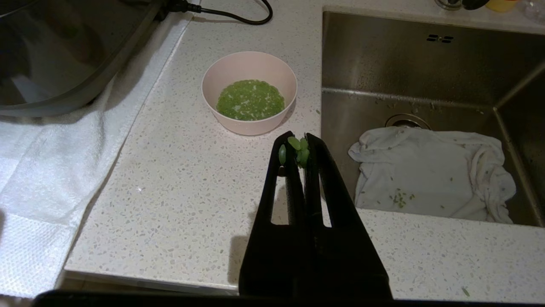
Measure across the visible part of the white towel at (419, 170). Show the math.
Physical span ≈ 34.0 cm
Opposite edges: (360, 164), (512, 180)
Span in the image = √((512 − 360)² + (180 − 164)²) = 153 px
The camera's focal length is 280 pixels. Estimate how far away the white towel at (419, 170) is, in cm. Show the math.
Distance from the camera = focal length × physical span / span in the image = 280 × 34.0 / 153 = 62.2 cm
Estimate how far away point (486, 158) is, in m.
0.602
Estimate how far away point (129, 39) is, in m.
0.351
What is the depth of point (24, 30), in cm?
23.9
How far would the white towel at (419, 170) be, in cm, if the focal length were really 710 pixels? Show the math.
Distance from the camera = focal length × physical span / span in the image = 710 × 34.0 / 153 = 157.8 cm
